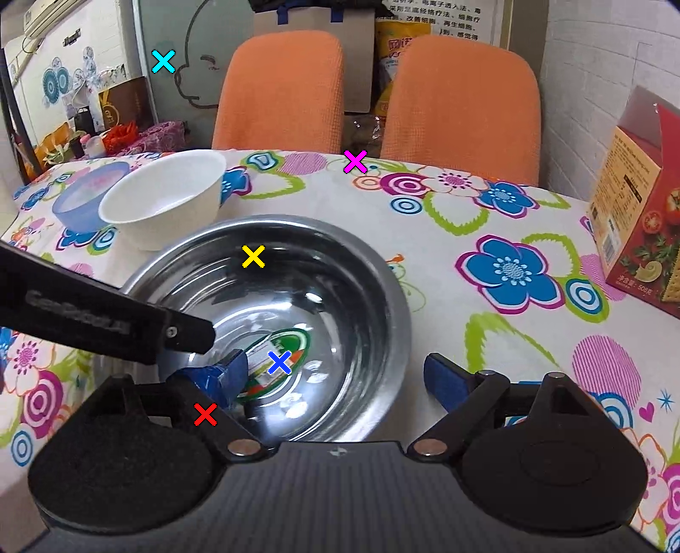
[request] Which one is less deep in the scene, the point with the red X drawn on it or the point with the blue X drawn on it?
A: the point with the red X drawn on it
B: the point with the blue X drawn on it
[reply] A
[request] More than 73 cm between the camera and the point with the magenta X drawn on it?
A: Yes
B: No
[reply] B
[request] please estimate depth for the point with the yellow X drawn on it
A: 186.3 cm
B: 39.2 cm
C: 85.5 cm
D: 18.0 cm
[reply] D
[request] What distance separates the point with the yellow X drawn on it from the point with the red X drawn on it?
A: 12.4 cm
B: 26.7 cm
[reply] A
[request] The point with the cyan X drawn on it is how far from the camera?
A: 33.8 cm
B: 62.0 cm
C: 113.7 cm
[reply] C
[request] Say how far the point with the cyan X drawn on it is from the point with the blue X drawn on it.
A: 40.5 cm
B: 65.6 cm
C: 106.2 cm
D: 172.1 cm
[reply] D
